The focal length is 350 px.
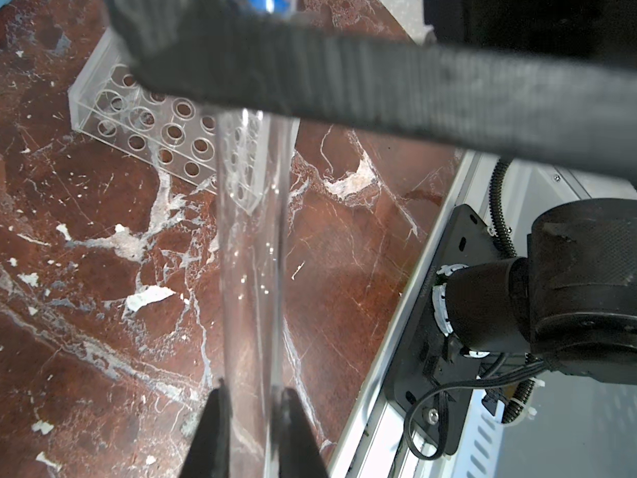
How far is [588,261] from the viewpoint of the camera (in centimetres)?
21.6

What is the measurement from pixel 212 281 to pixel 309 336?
3.08 inches

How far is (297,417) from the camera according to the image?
0.085 metres

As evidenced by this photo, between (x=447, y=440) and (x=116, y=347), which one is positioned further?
(x=447, y=440)

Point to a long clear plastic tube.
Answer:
(253, 252)

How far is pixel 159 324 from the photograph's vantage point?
0.632 feet

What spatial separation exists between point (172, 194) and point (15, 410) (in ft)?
0.434

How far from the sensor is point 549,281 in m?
0.226

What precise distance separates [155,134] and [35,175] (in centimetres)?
7.5

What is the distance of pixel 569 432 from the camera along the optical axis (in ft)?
1.261

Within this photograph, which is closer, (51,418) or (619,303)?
(51,418)

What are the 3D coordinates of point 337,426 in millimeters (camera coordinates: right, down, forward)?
(9, 115, 246)

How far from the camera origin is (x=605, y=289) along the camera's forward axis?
0.208 metres

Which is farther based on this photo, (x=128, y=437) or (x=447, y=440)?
(x=447, y=440)

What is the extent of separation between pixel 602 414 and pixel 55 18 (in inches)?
23.22

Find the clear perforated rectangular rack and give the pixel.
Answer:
[158, 128]

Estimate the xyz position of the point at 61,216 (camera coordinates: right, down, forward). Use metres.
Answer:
(-0.146, -0.011, 0.173)

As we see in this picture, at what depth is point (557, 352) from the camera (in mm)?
229

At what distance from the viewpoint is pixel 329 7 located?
0.352m
